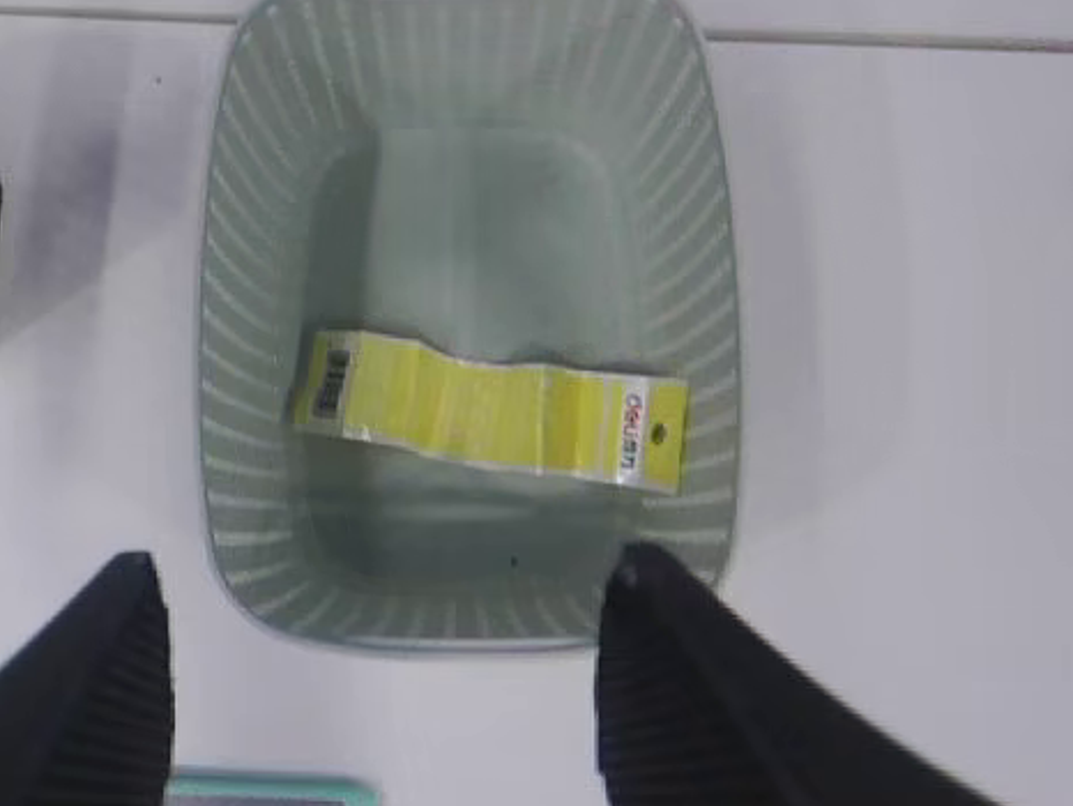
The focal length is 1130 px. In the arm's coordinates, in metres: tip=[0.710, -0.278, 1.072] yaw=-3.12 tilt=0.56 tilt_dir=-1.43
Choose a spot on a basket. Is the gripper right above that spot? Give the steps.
Basket: at (470, 166)
Going straight down, the gripper lands at: (424, 518)
Offset right in the image ≈ 0.020 m
Offset up in the image ≈ 0.132 m
Image right, in the arm's axes = (cos(yaw), sin(yaw)) = (cos(-3.12), sin(-3.12)) = (-1.000, -0.022)
Image up, in the arm's axes = (-sin(yaw), cos(yaw)) = (0.022, -1.000)
Move = offset right × image right + offset up × image up = 0.020 × (-1.000, -0.022) + 0.132 × (0.022, -1.000) = (-0.017, -0.132) m
New position = tip + move = (0.710, -0.278) + (-0.017, -0.132) = (0.693, -0.410) m
Distance to move = √((-0.017)² + (-0.132)²) = 0.133 m
Lined up (within 0.02 m)? 0.133 ≥ 0.02, so no
